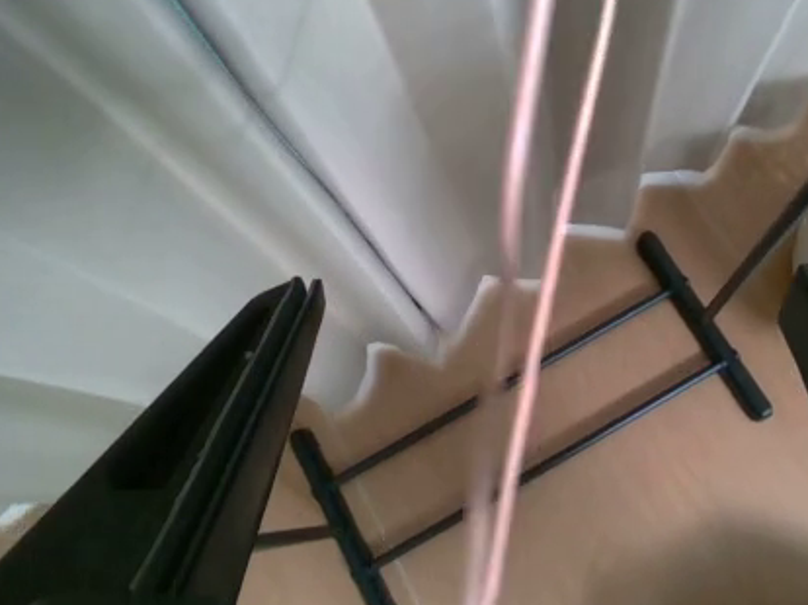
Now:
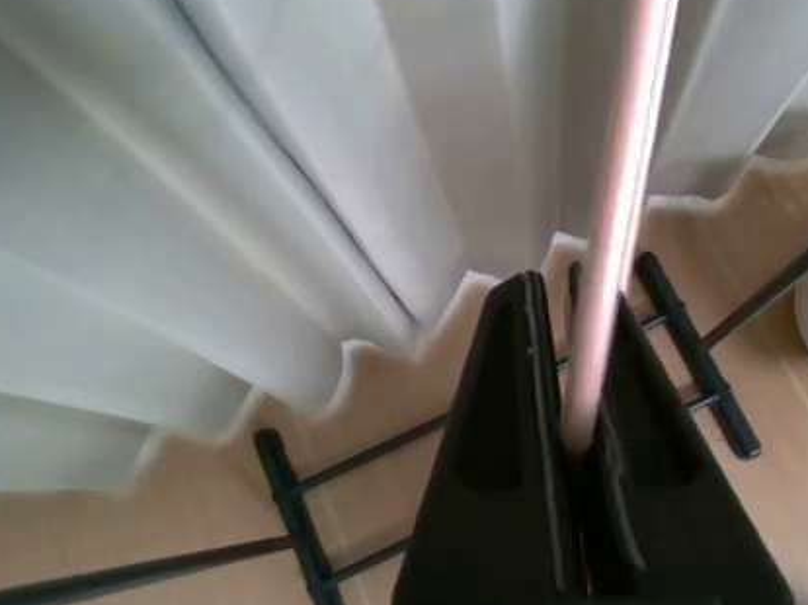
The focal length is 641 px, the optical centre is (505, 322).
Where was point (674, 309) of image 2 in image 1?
[677, 284]
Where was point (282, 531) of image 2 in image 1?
[318, 522]
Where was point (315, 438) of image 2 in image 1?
[346, 435]
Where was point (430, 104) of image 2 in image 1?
[428, 104]
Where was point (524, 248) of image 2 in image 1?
[533, 243]
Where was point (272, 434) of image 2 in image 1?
[306, 434]
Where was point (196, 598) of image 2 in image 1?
[247, 592]
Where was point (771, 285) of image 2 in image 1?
[760, 246]
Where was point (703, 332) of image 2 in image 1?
[706, 303]
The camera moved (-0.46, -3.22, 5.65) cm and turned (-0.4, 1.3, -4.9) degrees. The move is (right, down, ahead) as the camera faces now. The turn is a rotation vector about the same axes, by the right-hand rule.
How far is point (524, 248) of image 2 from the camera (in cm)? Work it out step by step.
Same point in image 1: (533, 243)
Lens distortion: small
Corrected for the turn = (533, 243) rotated by (0.4, -1.3, 4.9) degrees = (525, 241)
Disparity in y = 241 - 248 = -7 px, too small to triangulate
Depth by eye ≈ 97.2 cm
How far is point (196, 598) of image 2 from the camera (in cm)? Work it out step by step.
Same point in image 1: (247, 592)
Lens distortion: small
Corrected for the turn = (247, 592) rotated by (0.4, -1.3, 4.9) degrees = (209, 566)
Disparity in y = 566 - 598 = -32 px
Pixels from centre = 566 - 322 = 244 px
Depth = (focal length · move down - pixels from centre · move ahead) / disparity = (641 · (-3.22) - 244 · 5.65) / (-32) = (-2064.02 - 1378.6) / (-32) = -3442.62 / (-32) = 107.6 cm
